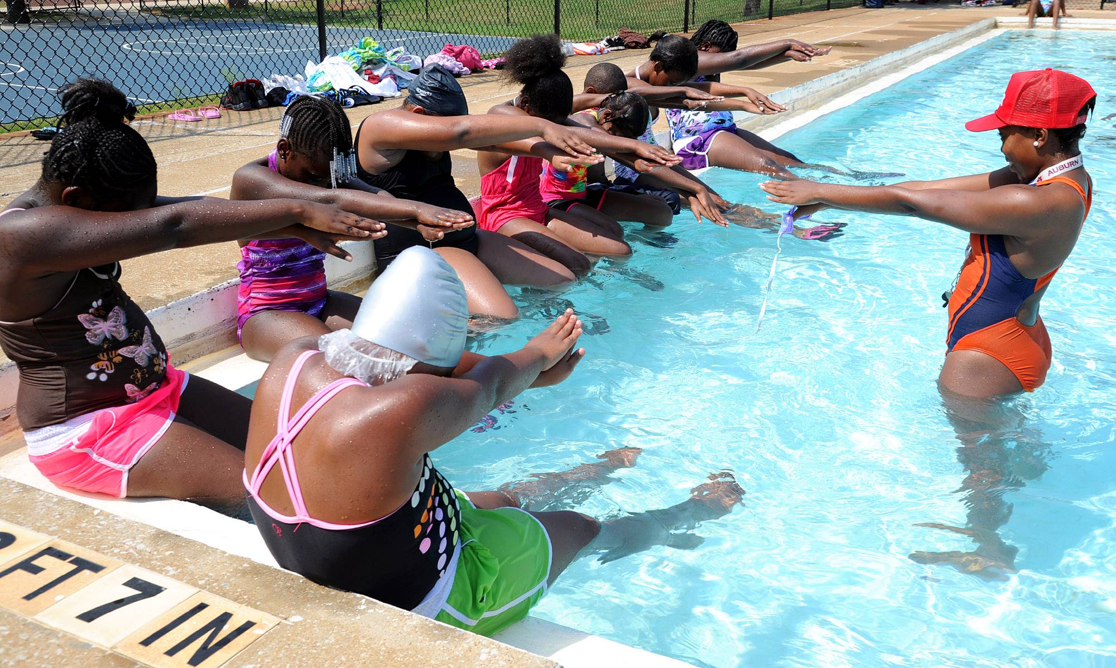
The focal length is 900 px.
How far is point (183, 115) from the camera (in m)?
9.711
